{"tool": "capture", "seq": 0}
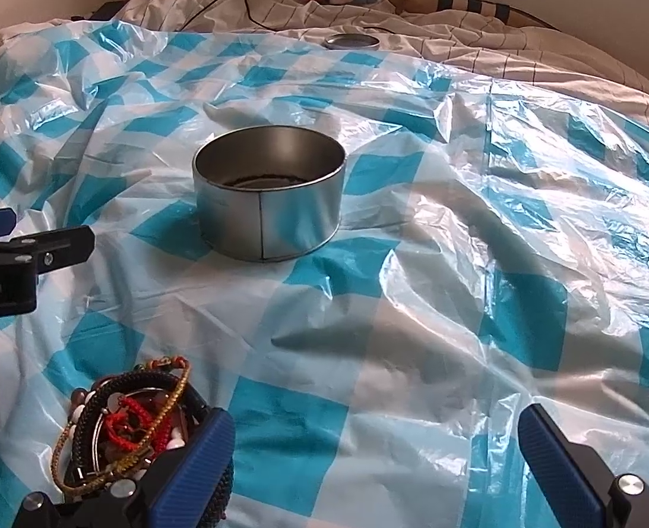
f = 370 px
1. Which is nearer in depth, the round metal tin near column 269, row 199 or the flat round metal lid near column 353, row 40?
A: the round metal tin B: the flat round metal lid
A
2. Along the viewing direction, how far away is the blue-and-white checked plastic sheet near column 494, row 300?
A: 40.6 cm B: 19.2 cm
B
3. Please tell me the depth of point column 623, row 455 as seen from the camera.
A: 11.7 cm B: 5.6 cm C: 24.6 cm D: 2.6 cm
A
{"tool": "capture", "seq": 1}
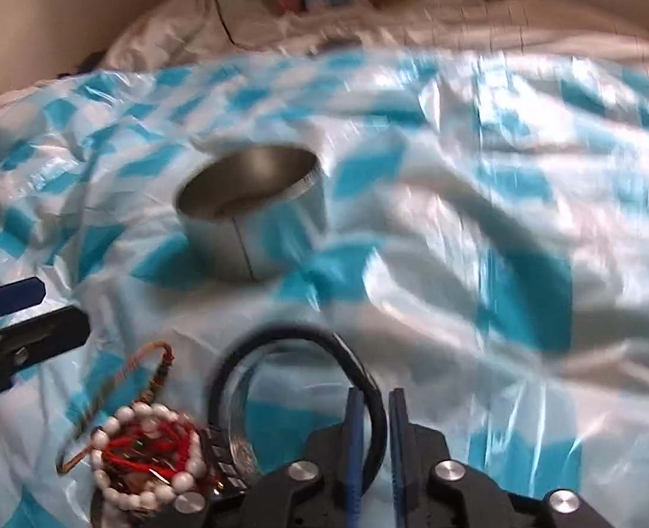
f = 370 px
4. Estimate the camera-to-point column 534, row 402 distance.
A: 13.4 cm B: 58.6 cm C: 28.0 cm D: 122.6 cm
A
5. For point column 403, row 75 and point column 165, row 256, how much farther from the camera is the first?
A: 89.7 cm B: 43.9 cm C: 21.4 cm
C
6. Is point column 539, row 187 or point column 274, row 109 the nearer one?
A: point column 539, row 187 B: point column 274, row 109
A
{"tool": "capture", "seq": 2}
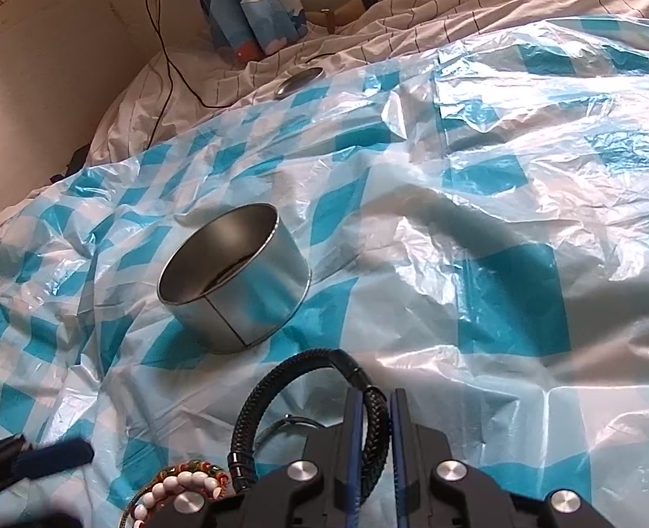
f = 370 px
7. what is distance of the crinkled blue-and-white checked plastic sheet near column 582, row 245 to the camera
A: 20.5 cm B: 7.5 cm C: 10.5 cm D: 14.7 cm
D
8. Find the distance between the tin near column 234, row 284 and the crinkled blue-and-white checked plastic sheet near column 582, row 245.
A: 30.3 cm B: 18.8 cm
B
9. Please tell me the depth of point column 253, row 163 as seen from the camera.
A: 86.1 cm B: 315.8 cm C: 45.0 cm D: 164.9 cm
C
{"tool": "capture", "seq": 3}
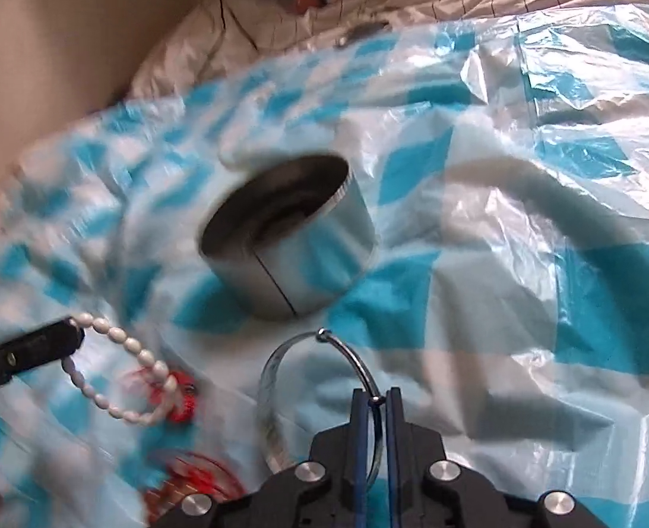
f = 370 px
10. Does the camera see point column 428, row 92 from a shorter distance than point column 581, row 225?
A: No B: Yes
A
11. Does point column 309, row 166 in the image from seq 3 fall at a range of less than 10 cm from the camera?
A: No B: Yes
A
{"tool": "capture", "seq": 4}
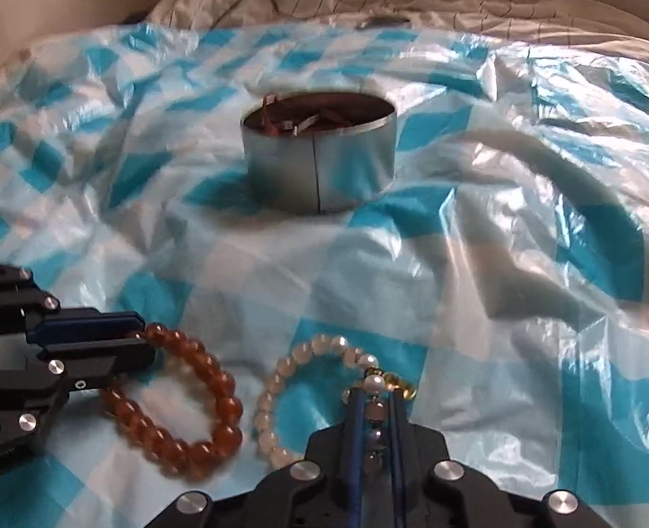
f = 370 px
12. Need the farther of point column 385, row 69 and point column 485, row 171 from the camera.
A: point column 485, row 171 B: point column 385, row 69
B
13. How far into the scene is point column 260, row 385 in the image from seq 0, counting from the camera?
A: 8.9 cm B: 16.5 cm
B
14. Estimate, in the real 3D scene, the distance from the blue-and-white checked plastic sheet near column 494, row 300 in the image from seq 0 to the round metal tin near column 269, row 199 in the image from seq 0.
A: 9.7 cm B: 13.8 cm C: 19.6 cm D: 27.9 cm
B
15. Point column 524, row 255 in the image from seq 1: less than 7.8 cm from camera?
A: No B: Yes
A
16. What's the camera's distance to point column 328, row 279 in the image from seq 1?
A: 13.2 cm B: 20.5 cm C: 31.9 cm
B
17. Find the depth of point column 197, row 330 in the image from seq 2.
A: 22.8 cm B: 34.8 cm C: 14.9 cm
A
